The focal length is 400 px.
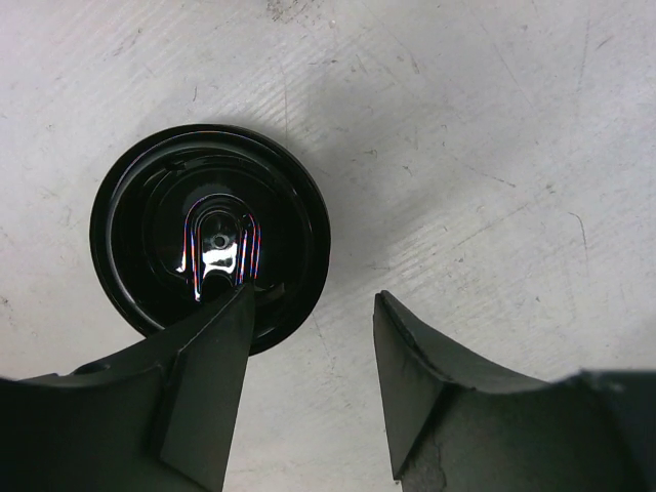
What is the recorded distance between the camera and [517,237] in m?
0.184

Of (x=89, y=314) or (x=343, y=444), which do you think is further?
(x=343, y=444)

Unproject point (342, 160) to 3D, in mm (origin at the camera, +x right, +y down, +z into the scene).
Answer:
(7, -39, 175)

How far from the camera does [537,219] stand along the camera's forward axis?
0.181 meters

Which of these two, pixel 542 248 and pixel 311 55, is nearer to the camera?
pixel 311 55

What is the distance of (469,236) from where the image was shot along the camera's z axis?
184 mm

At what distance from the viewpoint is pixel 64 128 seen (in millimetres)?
172

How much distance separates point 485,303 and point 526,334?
0.028 meters

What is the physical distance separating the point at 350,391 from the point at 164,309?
106mm

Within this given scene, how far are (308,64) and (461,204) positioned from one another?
3.50 inches

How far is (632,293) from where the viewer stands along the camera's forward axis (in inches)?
7.52

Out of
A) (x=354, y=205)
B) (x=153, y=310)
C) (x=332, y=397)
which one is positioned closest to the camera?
(x=153, y=310)

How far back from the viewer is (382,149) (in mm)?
173

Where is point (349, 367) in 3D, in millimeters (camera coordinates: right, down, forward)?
(12, 60, 207)

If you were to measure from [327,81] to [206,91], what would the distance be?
0.050 m

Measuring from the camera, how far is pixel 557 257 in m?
0.186

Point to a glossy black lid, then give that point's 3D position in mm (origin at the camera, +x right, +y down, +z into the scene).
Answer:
(211, 227), at (-44, -9, 155)

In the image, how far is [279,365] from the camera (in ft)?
0.681
